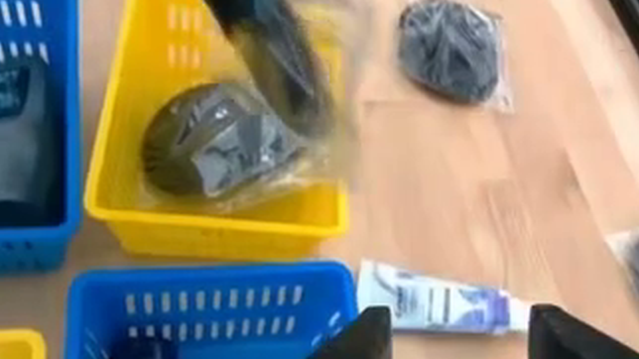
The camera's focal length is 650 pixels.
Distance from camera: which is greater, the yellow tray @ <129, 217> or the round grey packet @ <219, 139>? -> The farther one is the round grey packet.
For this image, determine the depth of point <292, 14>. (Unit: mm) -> Around 218 millimetres.
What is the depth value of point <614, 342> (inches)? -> Maybe 3.3 inches.
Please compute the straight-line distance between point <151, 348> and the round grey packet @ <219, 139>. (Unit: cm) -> I get 11.2 centimetres.
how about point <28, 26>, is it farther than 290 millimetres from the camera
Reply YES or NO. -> YES.
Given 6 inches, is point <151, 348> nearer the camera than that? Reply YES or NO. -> NO.
